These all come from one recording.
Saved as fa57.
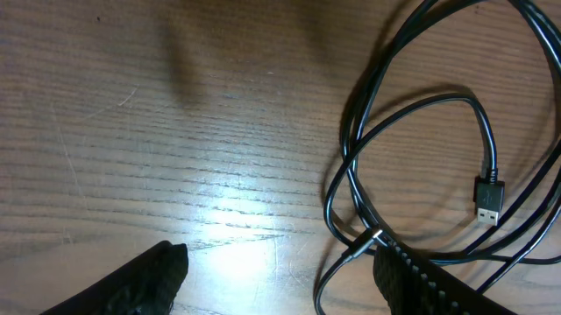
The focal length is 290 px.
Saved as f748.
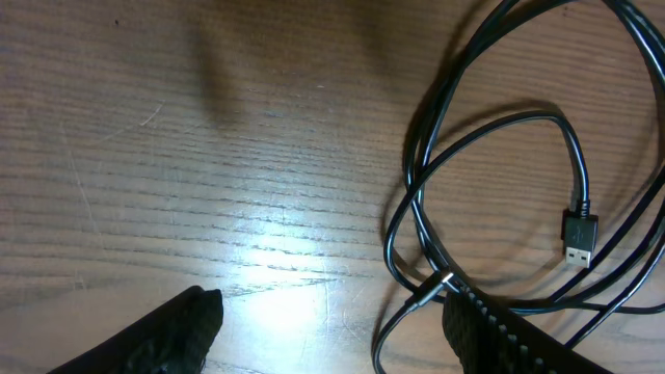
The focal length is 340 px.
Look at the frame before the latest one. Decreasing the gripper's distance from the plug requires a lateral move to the right.
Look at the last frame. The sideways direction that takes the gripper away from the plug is left.
